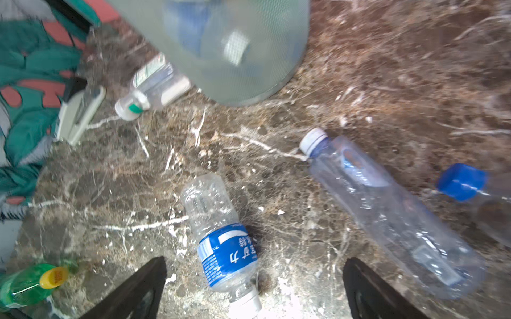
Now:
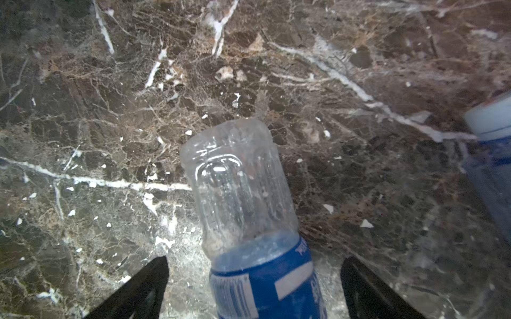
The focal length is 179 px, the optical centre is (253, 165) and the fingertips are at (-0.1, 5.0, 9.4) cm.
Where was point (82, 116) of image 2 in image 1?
[135, 193]
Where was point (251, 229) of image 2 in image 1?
[213, 224]
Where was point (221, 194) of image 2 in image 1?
[199, 212]
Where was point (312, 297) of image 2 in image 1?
[239, 244]
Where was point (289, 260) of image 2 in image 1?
[226, 228]
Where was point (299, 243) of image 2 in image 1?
[234, 223]
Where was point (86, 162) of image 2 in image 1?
[138, 217]
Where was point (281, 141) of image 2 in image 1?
[233, 180]
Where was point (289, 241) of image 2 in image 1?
[229, 222]
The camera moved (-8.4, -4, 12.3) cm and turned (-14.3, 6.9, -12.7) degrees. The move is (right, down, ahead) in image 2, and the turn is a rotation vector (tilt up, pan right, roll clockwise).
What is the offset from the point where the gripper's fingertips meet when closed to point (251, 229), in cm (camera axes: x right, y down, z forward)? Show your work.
Match in image 1: (213, 224)
Lens distortion: small
Without the rotation = (213, 224) rotated by (14.3, -6.9, 12.7) degrees = (185, 167)
Shift in x = 185 − 251 = -66 px
Pixels from centre = 185 − 253 = -68 px
Depth = (focal length × move right − pixels from centre × move ahead) / shift = (179 × (-8.4) − (-68) × 12.3) / (-66) = (-1503.6 − (-836.4)) / (-66) = -667.2 / (-66) = 10.1 cm
Right of the camera ≈ -0.1 cm
Down from the camera ≈ 3.4 cm
Offset = (right, down, depth) − fingertips = (-0.1, 3.4, 10.1) − (-0.1, 5.0, 9.4) = (0.0, -1.6, 0.7) cm
Between the fingers? maybe
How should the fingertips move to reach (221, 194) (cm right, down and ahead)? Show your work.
Match in image 1: (199, 212)
Lens distortion: small
Without the rotation = (199, 212) rotated by (14.3, -6.9, 12.7) degrees = (172, 152)
Shift in x = 172 − 221 = -49 px
Pixels from centre = 172 − 253 = -81 px
Depth = (focal length × move right − pixels from centre × move ahead) / shift = (179 × (-8.4) − (-81) × 12.3) / (-49) = (-1503.6 − (-996.3)) / (-49) = -507.3 / (-49) = 10.4 cm
Right of the camera = (x − centre x) × depth / focal length = (221 − 253) × 10.4 / 179 = -1.9 cm
Down from the camera = (y − centre y) × depth / focal length = (194 − 165) × 10.4 / 179 = 1.7 cm
Offset = (right, down, depth) − fingertips = (-1.9, 1.7, 10.4) − (-0.1, 5.0, 9.4) = (-1.8, -3.3, 1.0) cm
Between the fingers? no
